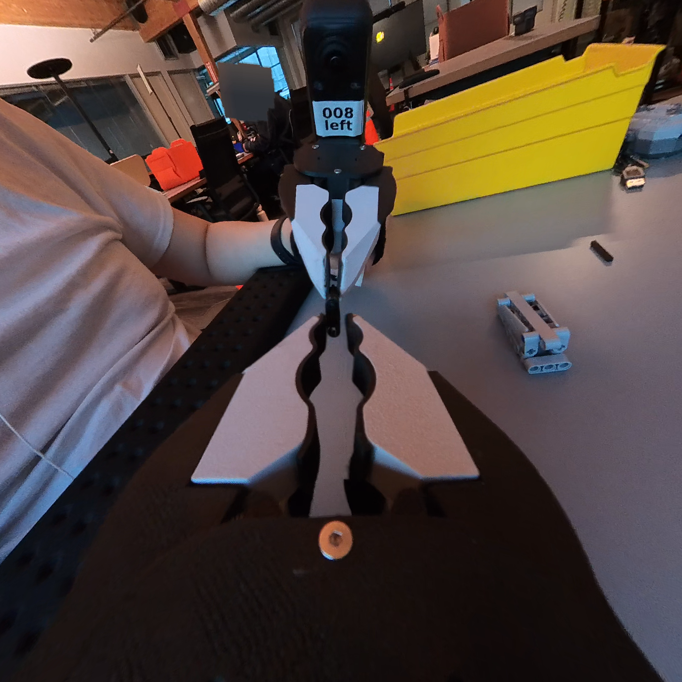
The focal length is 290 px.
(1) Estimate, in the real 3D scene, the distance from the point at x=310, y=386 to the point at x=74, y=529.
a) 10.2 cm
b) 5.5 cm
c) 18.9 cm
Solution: c
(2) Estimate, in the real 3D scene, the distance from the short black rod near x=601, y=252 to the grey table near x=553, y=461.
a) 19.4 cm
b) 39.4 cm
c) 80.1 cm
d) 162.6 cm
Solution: a
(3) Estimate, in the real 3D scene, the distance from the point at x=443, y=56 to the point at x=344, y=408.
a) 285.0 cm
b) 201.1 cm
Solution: a
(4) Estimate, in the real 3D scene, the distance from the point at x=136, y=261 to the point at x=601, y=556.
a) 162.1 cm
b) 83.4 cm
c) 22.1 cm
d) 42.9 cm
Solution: d
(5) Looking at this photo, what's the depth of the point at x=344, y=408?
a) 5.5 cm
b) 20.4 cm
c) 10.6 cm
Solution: b
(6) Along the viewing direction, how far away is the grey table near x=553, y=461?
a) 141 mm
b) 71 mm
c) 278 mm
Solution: a
